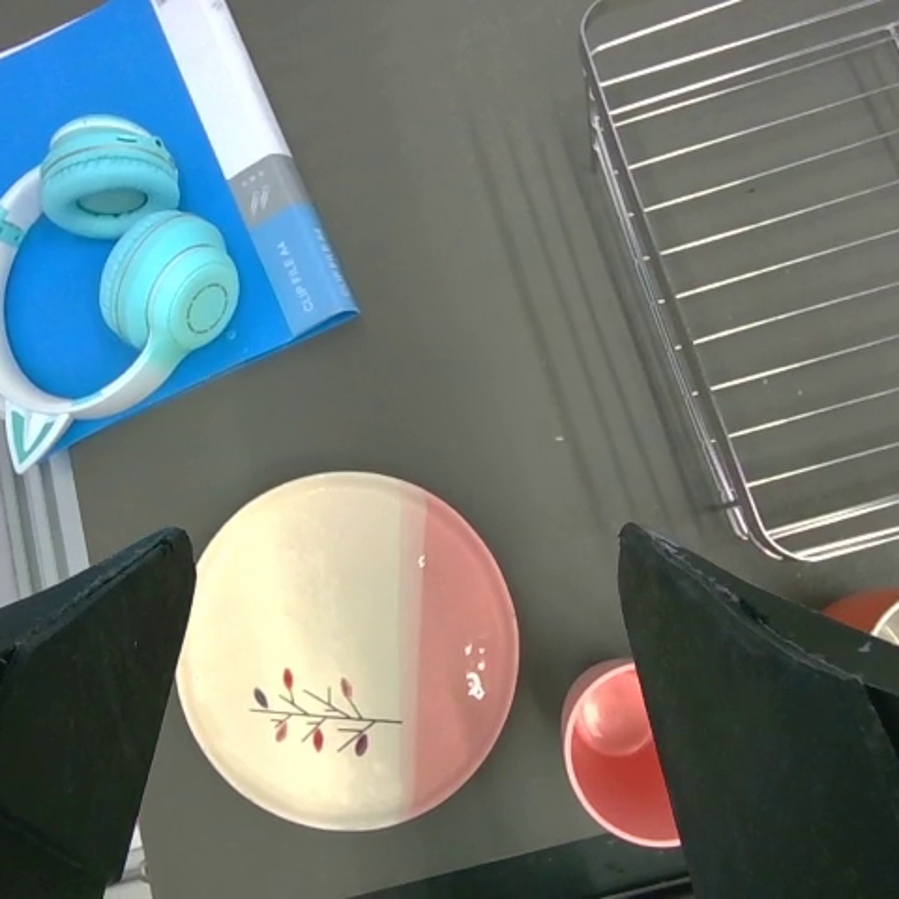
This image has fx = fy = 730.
- If the image were rotated by two quarter turns, would the cup sit on the left or right?
[1] left [2] right
- [1] left
- To reach the cup from the image centre, should the gripper move away from or towards the image's right edge?
[1] away from [2] towards
- [2] towards
